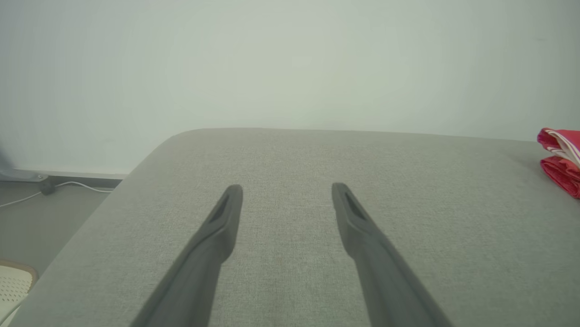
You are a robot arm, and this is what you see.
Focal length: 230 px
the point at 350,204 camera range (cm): 8.8
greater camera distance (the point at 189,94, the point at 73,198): point at 73,198
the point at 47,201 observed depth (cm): 87.5
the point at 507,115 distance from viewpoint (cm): 67.0
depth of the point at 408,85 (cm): 65.2
